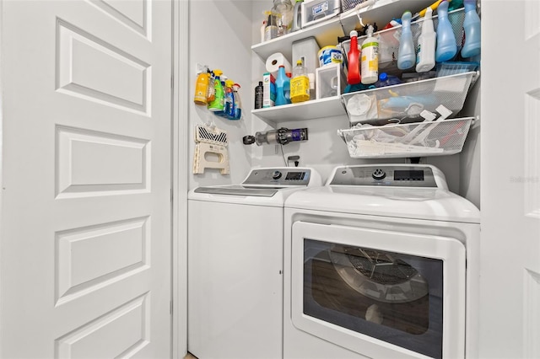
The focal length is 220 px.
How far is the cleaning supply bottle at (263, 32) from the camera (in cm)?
168.8
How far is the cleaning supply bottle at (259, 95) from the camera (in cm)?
169.6
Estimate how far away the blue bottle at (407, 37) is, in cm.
107.9
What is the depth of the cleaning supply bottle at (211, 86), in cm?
147.8
